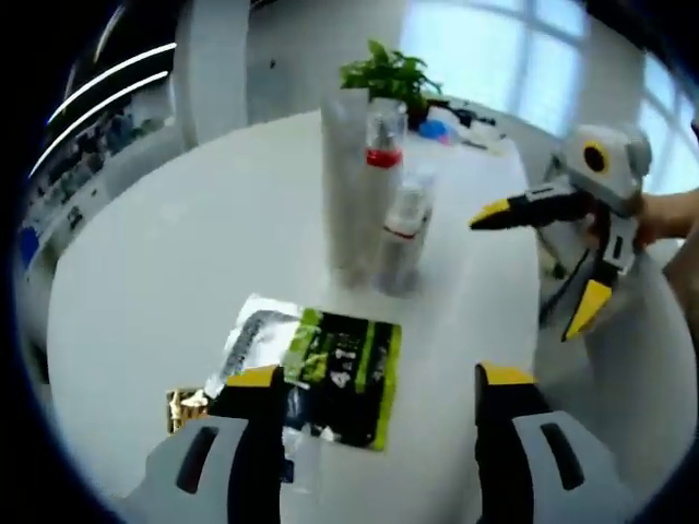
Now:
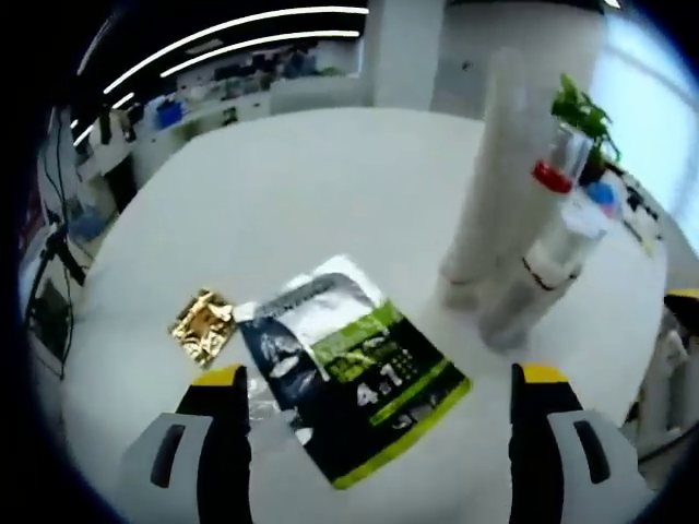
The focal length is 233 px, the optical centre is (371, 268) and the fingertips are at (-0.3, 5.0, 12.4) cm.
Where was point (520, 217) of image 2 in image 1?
[368, 198]
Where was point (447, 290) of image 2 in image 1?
[340, 275]
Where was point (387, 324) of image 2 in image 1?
[316, 324]
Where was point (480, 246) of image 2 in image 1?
[346, 235]
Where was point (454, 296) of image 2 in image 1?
[348, 276]
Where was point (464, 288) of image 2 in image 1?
[351, 266]
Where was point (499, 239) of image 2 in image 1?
[360, 221]
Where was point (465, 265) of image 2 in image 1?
[344, 251]
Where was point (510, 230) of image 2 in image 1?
[365, 210]
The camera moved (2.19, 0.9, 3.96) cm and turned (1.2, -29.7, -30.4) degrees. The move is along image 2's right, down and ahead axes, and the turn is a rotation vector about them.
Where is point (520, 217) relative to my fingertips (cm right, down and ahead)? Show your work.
Match in image 1: (368, 198)
Lens distortion: too large to triangulate
Depth by eye ~ 13.0 cm
Right of the camera ~ 10.0 cm
Down from the camera ~ -3.4 cm
Offset = (right, down, depth) - fingertips = (10.0, -3.4, 13.0) - (-0.3, 5.0, 12.4) = (10.3, -8.4, 0.6) cm
Is that point where the fingertips would close? no
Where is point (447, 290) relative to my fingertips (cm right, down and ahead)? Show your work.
Match in image 1: (340, 275)
Lens distortion: too large to triangulate
Depth by eye ~ 17.8 cm
Right of the camera ~ 6.0 cm
Down from the camera ~ 1.8 cm
Offset = (right, down, depth) - fingertips = (6.0, 1.8, 17.8) - (-0.3, 5.0, 12.4) = (6.3, -3.2, 5.4) cm
Is that point where the fingertips would close? no
